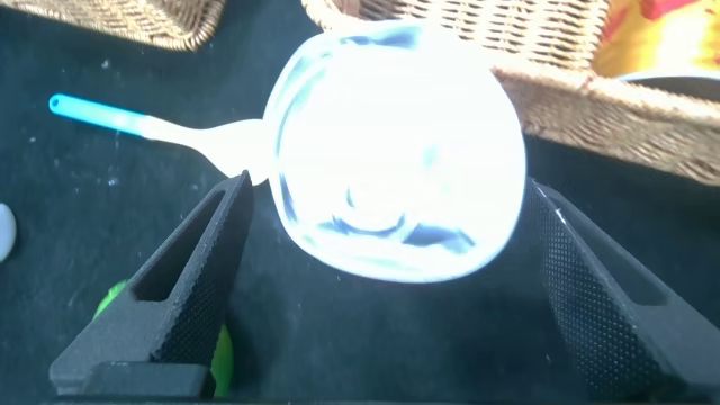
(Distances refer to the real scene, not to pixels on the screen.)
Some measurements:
Tell me how far it is between the point at (46, 350) and the point at (270, 275).
0.175 metres
Tell me how far it is between the point at (288, 384) and the point at (691, 231).
0.235 metres
Tell me how far it is between the point at (308, 90) and the point at (322, 91).
0.004 metres
